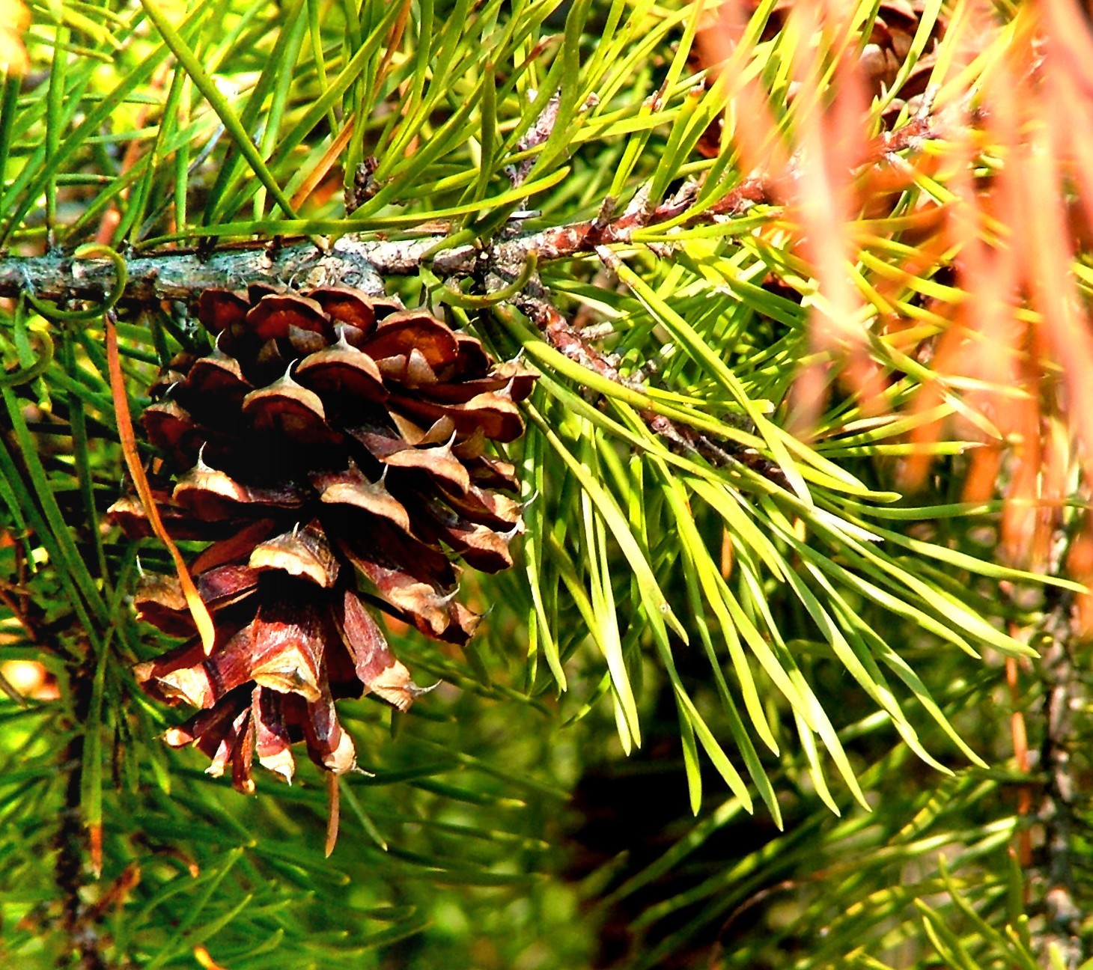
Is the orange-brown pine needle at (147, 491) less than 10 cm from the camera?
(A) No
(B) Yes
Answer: (A) No
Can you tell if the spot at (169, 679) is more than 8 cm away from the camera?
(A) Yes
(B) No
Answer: (A) Yes
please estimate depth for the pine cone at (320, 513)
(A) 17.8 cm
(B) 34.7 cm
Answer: (A) 17.8 cm
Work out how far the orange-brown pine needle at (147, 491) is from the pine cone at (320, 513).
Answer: 1.8 cm.
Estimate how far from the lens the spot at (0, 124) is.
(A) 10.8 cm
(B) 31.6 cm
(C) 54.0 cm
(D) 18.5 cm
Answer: (D) 18.5 cm
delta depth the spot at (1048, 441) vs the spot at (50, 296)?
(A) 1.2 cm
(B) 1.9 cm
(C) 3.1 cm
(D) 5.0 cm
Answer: (C) 3.1 cm
